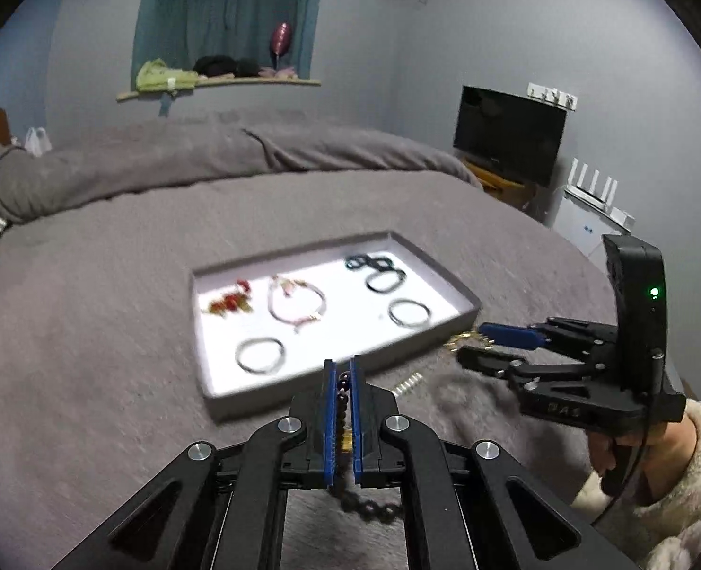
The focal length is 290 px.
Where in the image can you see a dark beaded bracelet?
(343, 400)

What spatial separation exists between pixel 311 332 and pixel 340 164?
26.08 inches

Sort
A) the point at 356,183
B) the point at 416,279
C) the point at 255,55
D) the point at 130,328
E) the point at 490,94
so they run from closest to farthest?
the point at 130,328 < the point at 416,279 < the point at 356,183 < the point at 490,94 < the point at 255,55

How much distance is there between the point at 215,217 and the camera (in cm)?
50.6

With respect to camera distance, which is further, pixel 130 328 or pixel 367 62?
pixel 367 62

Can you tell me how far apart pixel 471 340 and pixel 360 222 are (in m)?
0.358

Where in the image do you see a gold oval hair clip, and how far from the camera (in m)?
[461,337], 0.227 m

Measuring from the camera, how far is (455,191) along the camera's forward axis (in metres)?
0.793

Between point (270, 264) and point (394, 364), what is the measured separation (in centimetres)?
19.9

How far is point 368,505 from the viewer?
6.05 inches

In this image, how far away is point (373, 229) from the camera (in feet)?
1.690

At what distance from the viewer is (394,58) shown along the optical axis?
6.841 feet

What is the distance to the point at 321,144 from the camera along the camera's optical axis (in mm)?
790

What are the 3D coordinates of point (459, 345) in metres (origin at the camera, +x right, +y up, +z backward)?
(0.088, -0.048, -0.220)

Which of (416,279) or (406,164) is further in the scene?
(406,164)

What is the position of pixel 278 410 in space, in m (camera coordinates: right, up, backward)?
(-0.058, -0.102, -0.216)

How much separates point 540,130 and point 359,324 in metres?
1.493

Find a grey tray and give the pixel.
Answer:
(468,310)

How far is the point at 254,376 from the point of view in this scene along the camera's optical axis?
24.3cm

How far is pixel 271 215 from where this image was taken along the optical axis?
52.5 cm
